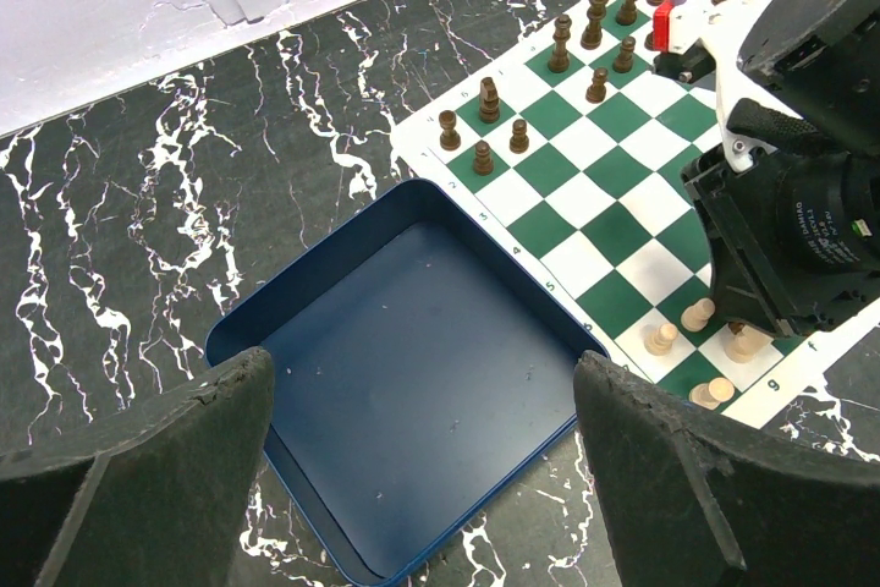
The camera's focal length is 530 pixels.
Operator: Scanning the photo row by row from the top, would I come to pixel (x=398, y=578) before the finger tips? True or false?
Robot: False.
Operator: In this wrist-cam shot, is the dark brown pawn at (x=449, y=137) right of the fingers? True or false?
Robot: True.
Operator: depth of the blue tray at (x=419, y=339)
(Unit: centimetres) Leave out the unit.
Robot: 36.3
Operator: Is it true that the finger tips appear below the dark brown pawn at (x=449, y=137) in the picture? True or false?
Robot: True.
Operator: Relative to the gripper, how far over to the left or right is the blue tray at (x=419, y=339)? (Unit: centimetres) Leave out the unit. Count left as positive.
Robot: +0.5
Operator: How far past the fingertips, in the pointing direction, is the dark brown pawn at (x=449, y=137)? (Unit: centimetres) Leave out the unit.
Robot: 27.7
